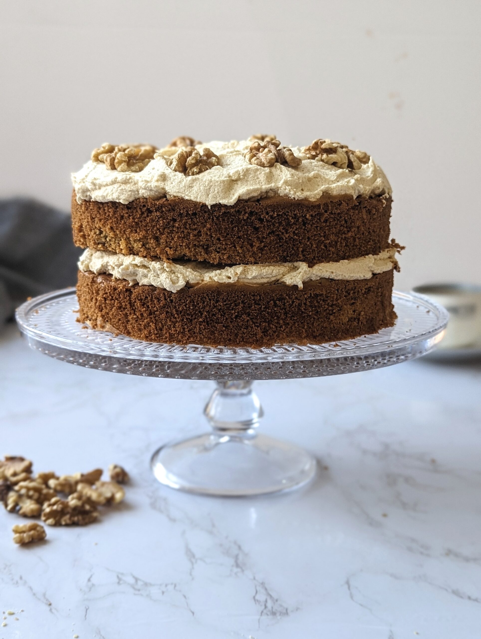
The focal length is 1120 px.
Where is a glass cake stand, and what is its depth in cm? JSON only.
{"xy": [234, 387], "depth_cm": 77.8}
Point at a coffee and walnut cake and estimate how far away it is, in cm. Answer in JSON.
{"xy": [233, 242], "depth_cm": 67.0}
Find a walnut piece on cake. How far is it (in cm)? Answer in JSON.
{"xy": [336, 154], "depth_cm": 69.7}
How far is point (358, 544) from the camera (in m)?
0.674
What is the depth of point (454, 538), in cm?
67.9
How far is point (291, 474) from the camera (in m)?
0.755
